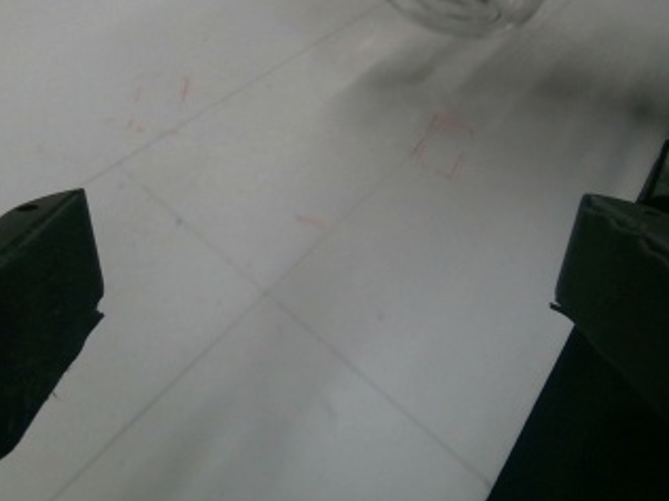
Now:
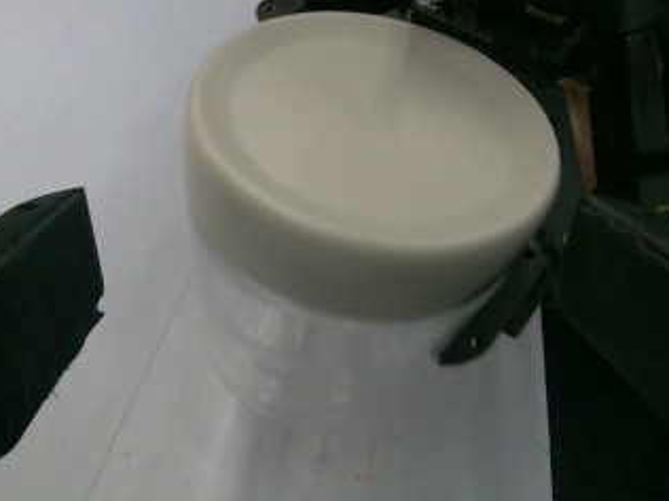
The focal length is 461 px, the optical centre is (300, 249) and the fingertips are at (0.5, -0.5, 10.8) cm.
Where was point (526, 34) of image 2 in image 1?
out of view
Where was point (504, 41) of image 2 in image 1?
out of view
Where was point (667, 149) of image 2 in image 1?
out of view
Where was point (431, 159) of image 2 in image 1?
out of view
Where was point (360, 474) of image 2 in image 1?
[443, 169]
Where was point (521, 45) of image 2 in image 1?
out of view
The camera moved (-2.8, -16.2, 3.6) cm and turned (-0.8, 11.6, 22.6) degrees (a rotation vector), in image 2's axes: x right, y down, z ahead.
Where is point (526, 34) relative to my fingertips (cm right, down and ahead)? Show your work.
Match in image 1: out of view, so can't triangulate
Depth by eye ≈ 13.7 cm
Right of the camera = (x - centre x) × depth / focal length = (526 - 300) × 13.7 / 461 = 6.7 cm
Down from the camera = (y - centre y) × depth / focal length = (34 - 249) × 13.7 / 461 = -6.4 cm
Offset = (right, down, depth) - fingertips = (6.7, -6.4, 13.7) - (0.5, -0.5, 10.8) = (6.2, -5.9, 2.9) cm
Between the fingers? no
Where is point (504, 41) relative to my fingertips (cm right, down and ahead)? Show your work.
Match in image 1: out of view, so can't triangulate
Depth by eye ≈ 13.8 cm
Right of the camera = (x - centre x) × depth / focal length = (504 - 300) × 13.8 / 461 = 6.1 cm
Down from the camera = (y - centre y) × depth / focal length = (41 - 249) × 13.8 / 461 = -6.2 cm
Offset = (right, down, depth) - fingertips = (6.1, -6.2, 13.8) - (0.5, -0.5, 10.8) = (5.6, -5.7, 3.0) cm
Between the fingers? no
